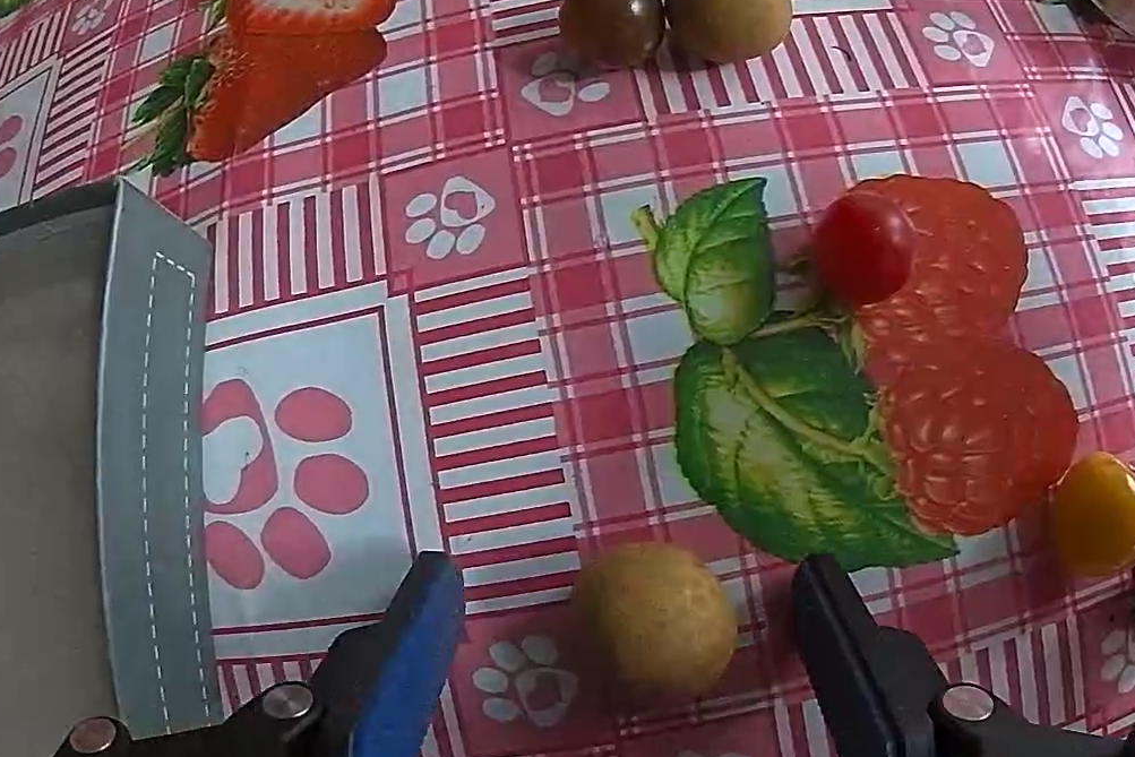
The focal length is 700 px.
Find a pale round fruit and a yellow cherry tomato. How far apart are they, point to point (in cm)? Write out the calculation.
Pale round fruit: at (659, 614), depth ≈ 10.7 cm
Yellow cherry tomato: at (1105, 513), depth ≈ 10.5 cm
Difference in the image plane ≈ 8.4 cm
Depth difference = 10.7 - 10.5 = 0.2 cm
Distance = √(difference in the image plane² + depth difference²) = √(8.4² + 0.2²) = 8.4 cm
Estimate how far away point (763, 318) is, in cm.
13.4
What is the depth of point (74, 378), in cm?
13.4
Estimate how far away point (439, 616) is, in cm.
10.4
